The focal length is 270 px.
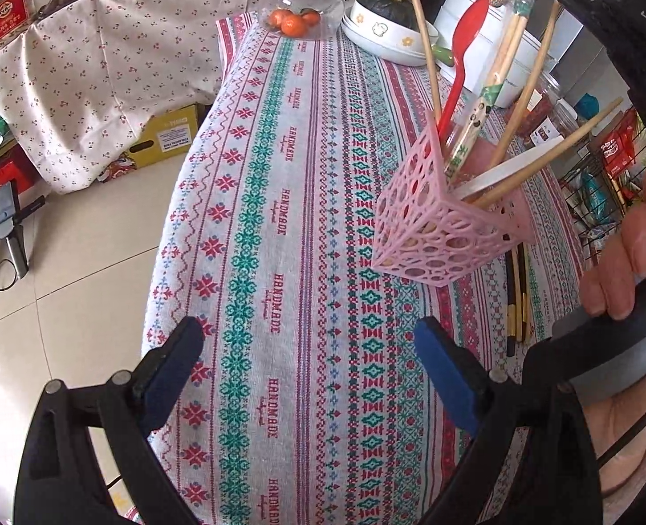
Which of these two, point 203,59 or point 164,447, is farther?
point 203,59

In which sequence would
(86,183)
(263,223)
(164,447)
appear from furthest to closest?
(86,183), (263,223), (164,447)

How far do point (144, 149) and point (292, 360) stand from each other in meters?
0.56

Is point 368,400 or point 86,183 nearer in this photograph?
point 368,400

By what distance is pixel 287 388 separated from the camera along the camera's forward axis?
0.16 meters

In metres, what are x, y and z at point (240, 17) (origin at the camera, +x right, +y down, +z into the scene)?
(-0.147, -0.455, 0.339)

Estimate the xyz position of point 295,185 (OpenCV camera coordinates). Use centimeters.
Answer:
(-2.2, -6.3, 21.7)

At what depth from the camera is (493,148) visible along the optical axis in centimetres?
15.2

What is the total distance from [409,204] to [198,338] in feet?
0.45

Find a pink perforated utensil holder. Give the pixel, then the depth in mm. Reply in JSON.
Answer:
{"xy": [445, 227], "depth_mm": 140}

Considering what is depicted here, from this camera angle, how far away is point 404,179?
17.7cm

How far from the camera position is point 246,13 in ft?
1.11

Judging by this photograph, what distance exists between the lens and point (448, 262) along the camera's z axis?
176 mm

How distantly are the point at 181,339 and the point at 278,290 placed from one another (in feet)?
0.32

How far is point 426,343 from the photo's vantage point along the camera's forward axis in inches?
4.11

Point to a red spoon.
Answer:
(471, 26)

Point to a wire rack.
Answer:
[605, 187]

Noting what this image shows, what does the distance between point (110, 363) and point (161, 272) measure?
0.41 m

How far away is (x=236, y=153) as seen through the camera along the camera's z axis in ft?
0.70

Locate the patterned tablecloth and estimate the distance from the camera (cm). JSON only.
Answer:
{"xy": [302, 241], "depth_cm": 20.2}

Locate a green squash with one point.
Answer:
[387,7]

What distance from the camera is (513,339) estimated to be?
21.2cm
